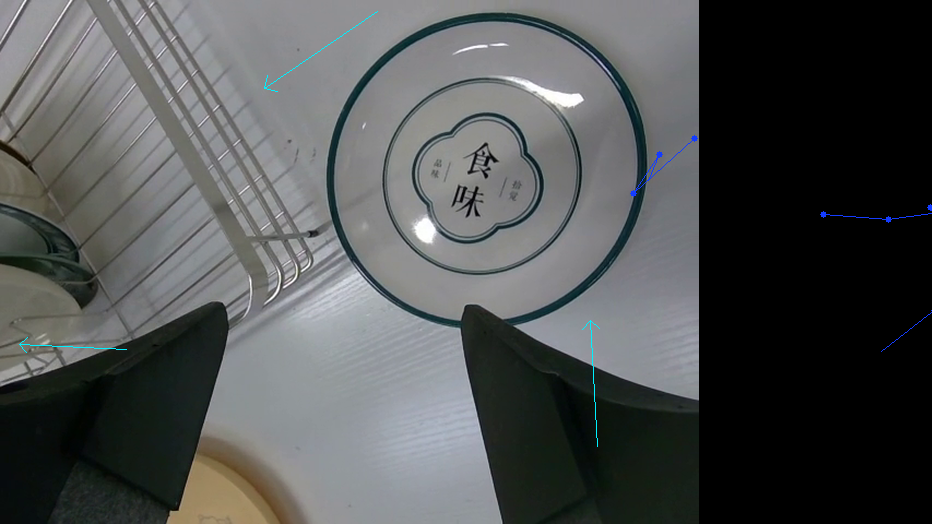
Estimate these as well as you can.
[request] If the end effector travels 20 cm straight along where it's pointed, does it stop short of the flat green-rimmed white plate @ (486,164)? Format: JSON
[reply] {"answer": false}
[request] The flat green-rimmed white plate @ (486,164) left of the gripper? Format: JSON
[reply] {"answer": false}
